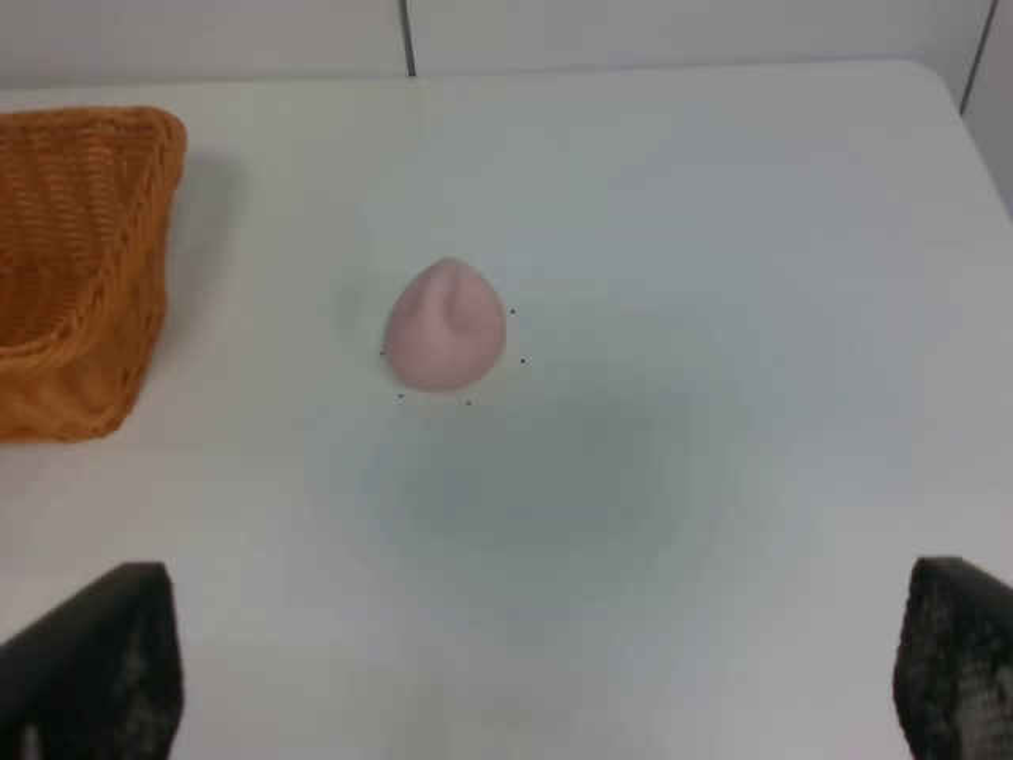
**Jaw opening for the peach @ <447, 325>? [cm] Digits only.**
6.8

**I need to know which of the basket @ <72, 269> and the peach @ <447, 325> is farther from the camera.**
basket

